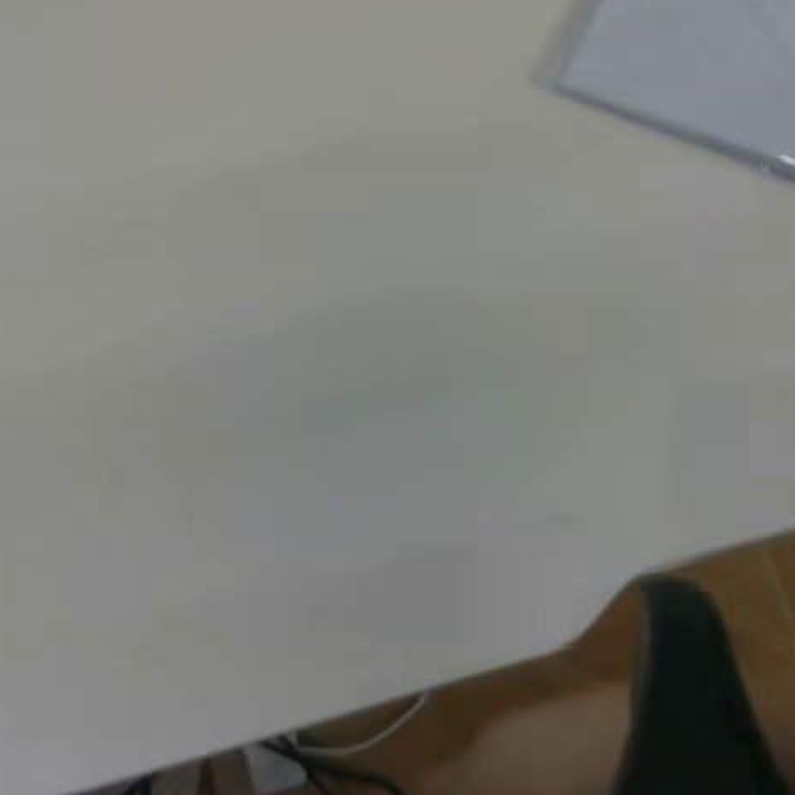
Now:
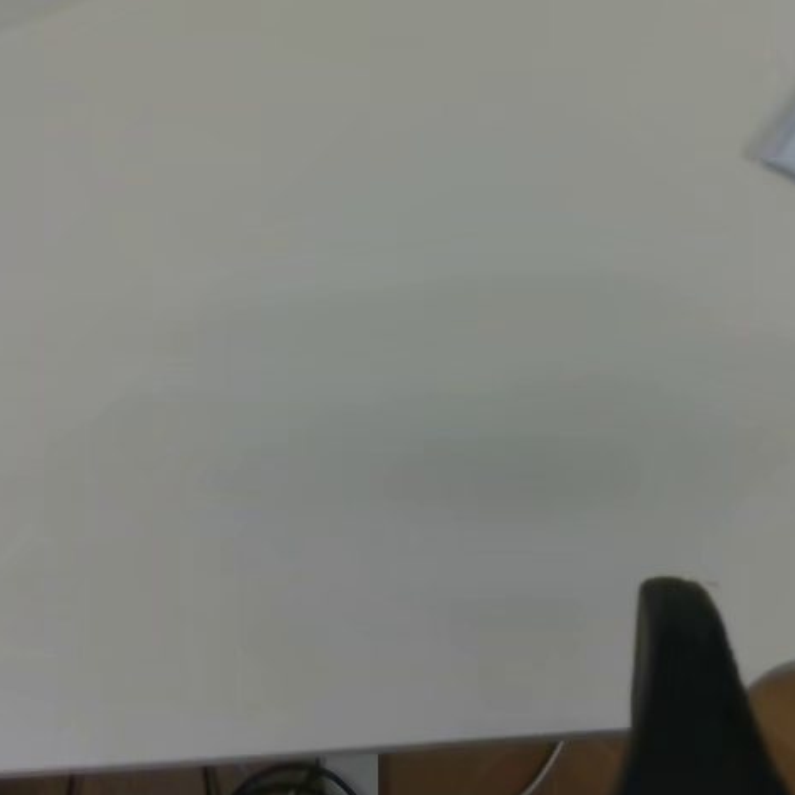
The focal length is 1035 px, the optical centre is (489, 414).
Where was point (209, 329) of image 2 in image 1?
[7, 350]
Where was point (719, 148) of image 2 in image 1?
[499, 75]
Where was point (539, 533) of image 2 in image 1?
[389, 499]
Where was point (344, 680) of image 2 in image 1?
[224, 681]
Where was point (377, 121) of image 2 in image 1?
[141, 93]
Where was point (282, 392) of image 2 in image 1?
[100, 404]
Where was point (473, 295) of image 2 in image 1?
[280, 269]
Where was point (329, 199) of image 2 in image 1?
[107, 187]
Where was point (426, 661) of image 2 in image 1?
[301, 646]
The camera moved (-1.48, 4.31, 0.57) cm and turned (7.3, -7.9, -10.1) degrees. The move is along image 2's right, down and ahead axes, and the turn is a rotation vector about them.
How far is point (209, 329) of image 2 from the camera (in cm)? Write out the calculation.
Match in image 1: (7, 350)
Lens distortion: small
Corrected for the turn = (7, 350) rotated by (-7.3, 7.9, 10.1) degrees = (178, 415)
Disparity in y = 415 − 329 = 86 px
Pixels from centre = 415 − 414 = 1 px
Depth = (focal length × move down − pixels from centre × move ahead) / disparity = (1035 × 4.31 − 1 × 0.57) / 86 = (4460.85 − 0.57) / 86 = 4460.28 / 86 = 51.9 cm
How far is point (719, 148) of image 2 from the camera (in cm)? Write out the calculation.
Match in image 1: (499, 75)
Lens distortion: small
Corrected for the turn = (499, 75) rotated by (-7.3, 7.9, 10.1) degrees = (687, 231)
Disparity in y = 231 − 148 = 83 px
Pixels from centre = 231 − 414 = -183 px
Depth = (focal length × move down − pixels from centre × move ahead) / disparity = (1035 × 4.31 − (-183) × 0.57) / 83 = (4460.85 − (-104.31)) / 83 = 4565.16 / 83 = 55.0 cm
